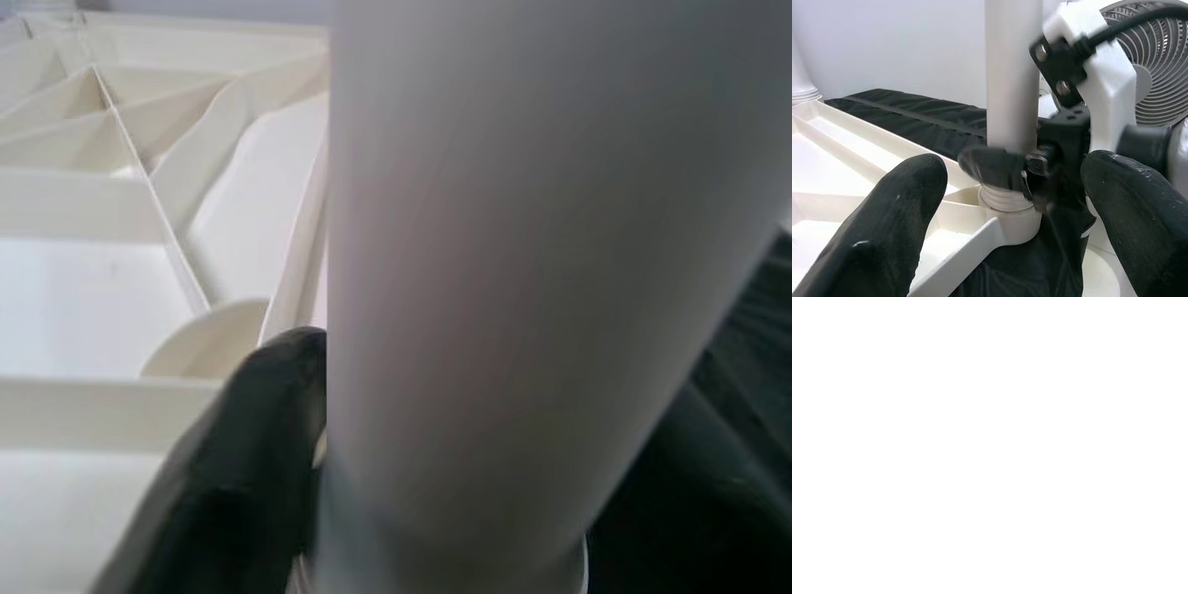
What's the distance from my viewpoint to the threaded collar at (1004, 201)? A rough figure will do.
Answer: The camera's distance to the threaded collar at (1004, 201) comes out to 188 millimeters.
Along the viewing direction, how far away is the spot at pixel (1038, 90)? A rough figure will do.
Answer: In this image, the depth of the spot at pixel (1038, 90) is roughly 172 millimeters.
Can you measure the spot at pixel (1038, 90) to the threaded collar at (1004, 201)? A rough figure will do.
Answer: Between the spot at pixel (1038, 90) and the threaded collar at (1004, 201), the distance is 84 millimeters.
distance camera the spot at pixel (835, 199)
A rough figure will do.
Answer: The distance between the lens and the spot at pixel (835, 199) is 218 millimeters.
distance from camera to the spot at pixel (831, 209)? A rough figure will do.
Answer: From the lens, the spot at pixel (831, 209) is about 218 millimeters away.
